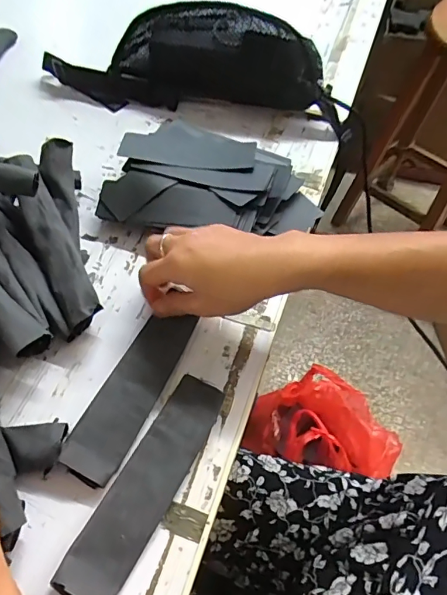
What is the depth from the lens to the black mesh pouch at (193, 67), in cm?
58.3
